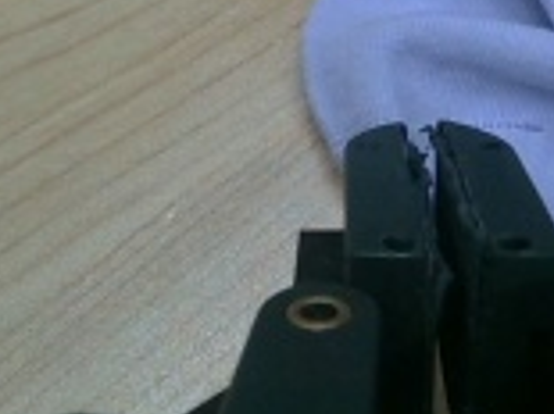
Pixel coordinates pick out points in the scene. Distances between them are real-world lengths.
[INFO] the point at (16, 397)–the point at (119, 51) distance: 55 mm
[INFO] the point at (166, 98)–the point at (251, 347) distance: 65 mm
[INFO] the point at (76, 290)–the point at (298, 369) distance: 56 mm
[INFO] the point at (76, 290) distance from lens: 112 mm
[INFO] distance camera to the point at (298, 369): 64 mm
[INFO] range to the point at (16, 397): 107 mm
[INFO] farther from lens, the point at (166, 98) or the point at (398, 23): the point at (166, 98)
